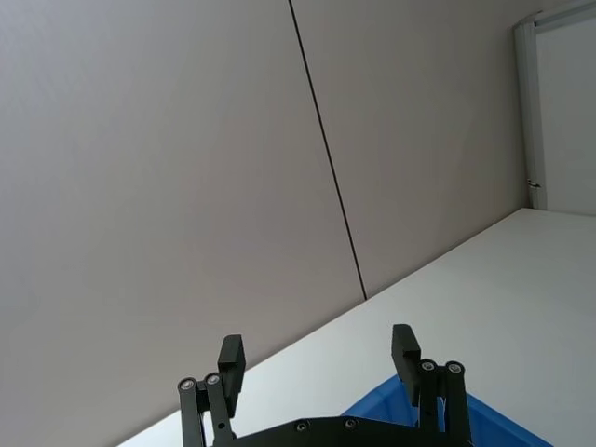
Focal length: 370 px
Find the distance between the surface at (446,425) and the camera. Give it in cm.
13.4 centimetres
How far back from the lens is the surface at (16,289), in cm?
38.4 centimetres
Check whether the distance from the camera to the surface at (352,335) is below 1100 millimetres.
yes
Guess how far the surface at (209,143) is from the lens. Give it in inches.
18.0 inches
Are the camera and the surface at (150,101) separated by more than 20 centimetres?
yes
